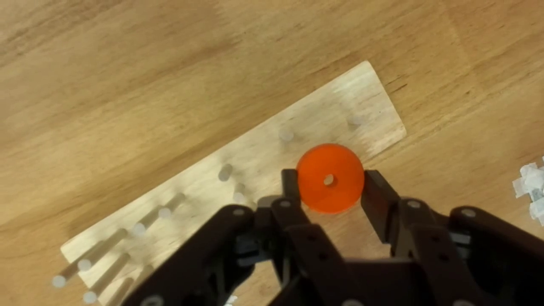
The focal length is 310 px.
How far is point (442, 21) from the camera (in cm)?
20.3
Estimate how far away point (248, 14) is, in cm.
19.0
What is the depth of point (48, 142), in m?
0.187
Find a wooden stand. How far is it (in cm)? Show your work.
Location: (372, 106)
Edge pixels: (84, 281), (389, 97)
Size in the image = √((389 − 84)² + (281 − 97)²) = 356 px
Actual size ≈ 21.4 cm
Depth = focal length × actual size ÷ size in the image = 310 × 21.4 ÷ 356 = 18.6 cm
